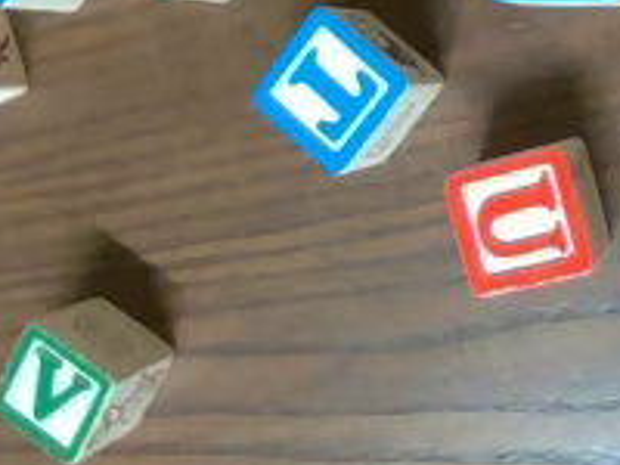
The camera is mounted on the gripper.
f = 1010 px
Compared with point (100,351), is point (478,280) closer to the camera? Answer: Yes
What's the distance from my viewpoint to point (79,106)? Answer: 31.0 centimeters
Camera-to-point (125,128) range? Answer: 30.5 centimeters
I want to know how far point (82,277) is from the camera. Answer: 31.9 centimeters
